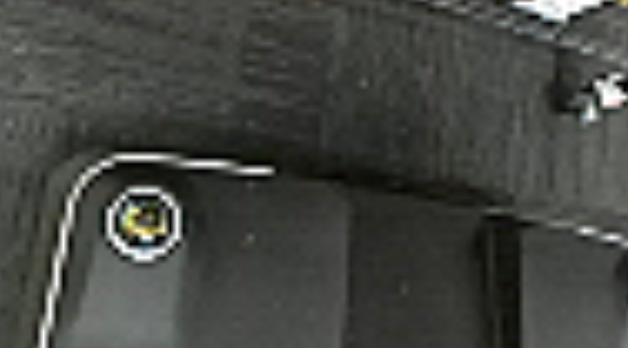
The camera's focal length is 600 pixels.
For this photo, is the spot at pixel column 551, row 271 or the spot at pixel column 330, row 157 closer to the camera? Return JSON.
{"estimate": "spot at pixel column 551, row 271"}

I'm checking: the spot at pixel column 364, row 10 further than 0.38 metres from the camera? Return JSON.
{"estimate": true}

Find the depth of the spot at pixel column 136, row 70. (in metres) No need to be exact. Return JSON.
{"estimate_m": 0.74}

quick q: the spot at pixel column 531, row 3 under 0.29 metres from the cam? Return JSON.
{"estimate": false}

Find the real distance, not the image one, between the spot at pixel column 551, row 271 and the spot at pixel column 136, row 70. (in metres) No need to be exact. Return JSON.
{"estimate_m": 0.53}

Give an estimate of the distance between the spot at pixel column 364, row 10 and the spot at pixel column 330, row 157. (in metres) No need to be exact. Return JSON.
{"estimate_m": 0.22}

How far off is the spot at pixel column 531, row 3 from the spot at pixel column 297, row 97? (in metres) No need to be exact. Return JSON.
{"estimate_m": 0.31}

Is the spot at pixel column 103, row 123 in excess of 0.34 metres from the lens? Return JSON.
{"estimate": true}

